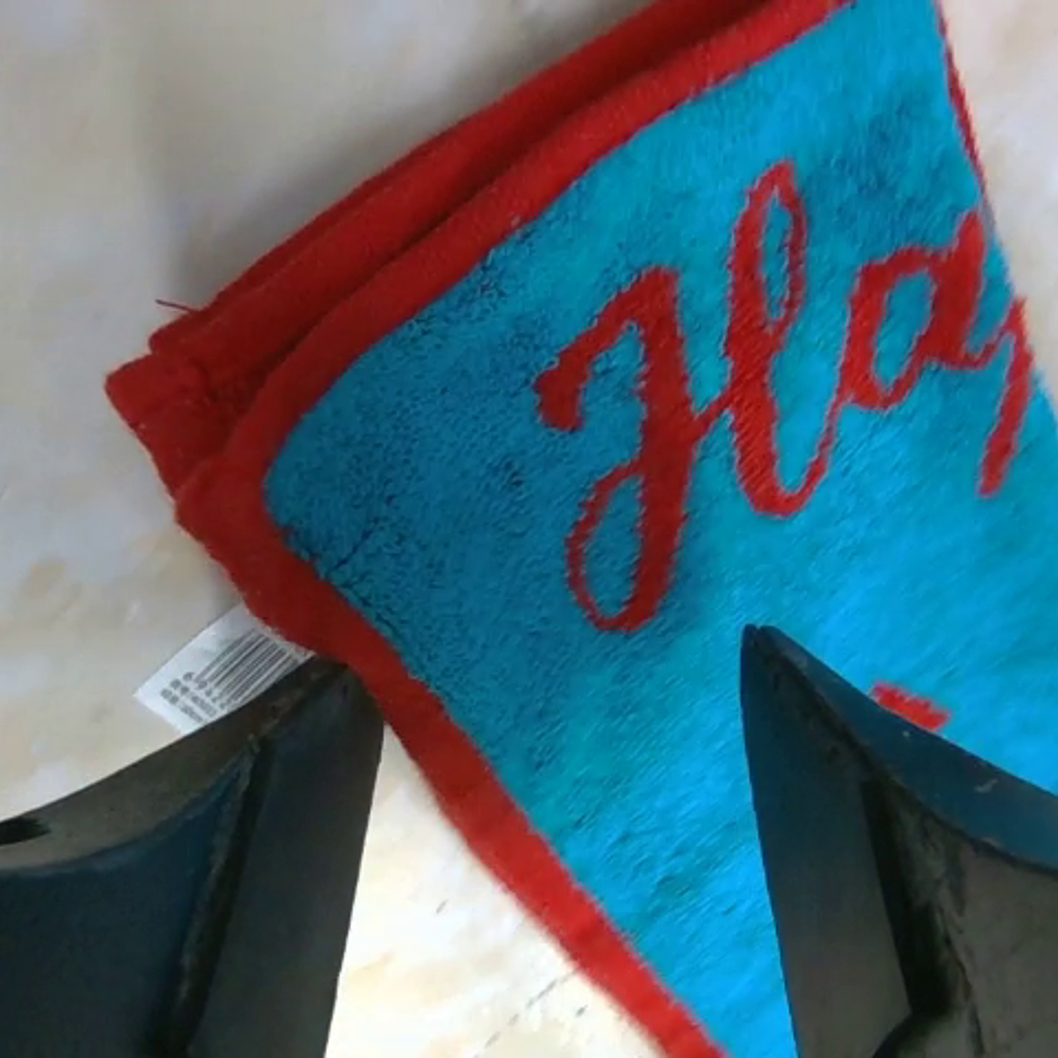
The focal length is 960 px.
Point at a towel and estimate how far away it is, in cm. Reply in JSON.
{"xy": [602, 408], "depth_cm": 14.0}
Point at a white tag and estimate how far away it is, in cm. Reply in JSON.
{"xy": [234, 660], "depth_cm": 14.6}
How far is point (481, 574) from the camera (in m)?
0.143
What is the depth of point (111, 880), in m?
0.061
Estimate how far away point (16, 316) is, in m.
0.118
